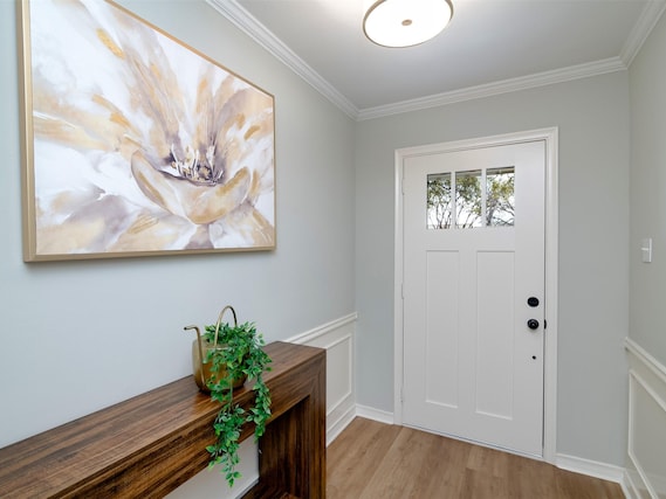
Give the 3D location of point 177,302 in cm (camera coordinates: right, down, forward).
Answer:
(-62, 21, 136)

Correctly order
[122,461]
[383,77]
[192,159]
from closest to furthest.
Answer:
1. [122,461]
2. [192,159]
3. [383,77]

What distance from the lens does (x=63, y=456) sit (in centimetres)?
85

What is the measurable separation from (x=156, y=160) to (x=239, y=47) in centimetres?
81

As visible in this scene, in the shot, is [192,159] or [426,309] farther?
[426,309]

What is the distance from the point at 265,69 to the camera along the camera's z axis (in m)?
1.83

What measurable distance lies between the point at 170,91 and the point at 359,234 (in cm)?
184

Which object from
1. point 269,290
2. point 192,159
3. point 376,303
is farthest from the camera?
point 376,303

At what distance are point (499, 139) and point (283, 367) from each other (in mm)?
2056

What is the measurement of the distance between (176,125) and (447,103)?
1981 mm

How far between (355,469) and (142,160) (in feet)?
7.02

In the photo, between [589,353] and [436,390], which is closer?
[589,353]

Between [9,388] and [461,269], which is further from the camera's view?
[461,269]

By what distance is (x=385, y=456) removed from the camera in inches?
90.9

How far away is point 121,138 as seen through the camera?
44.2 inches

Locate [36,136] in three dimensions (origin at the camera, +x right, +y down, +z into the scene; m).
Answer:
(-0.81, -0.31, 0.92)

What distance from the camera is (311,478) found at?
1.67 metres

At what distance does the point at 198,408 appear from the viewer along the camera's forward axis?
1117 millimetres

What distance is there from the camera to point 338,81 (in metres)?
2.32

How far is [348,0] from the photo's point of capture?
5.04 ft

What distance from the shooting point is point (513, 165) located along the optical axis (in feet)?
7.71

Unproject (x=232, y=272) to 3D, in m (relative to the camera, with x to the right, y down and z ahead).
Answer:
(-0.48, 0.11, 1.62)

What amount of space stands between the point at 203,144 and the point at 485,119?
76.8 inches
